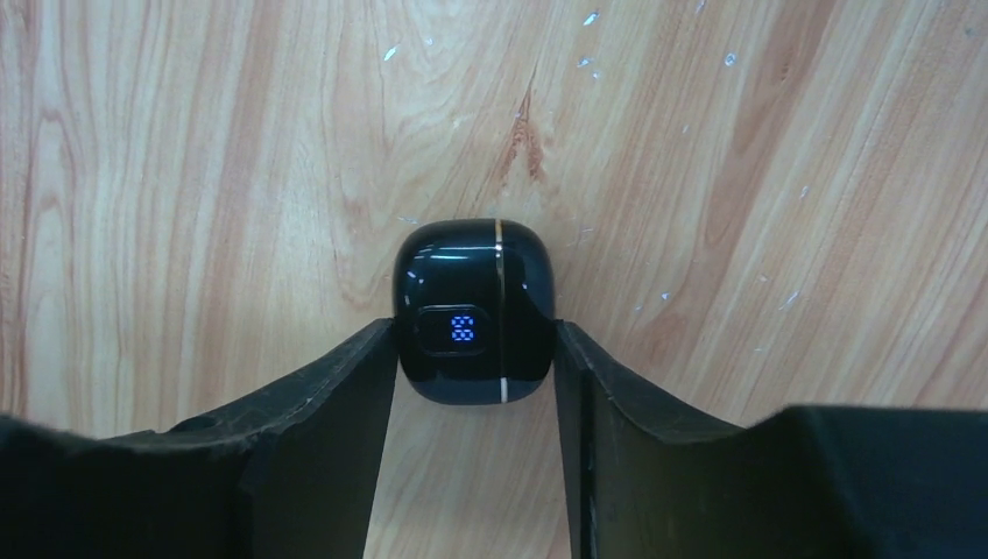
1. Looking at the black earbud, how wide is it (inches)? Just the number.
1.7
2. Quick one: depth of the black earbud (inches)? Just the number.
5.2
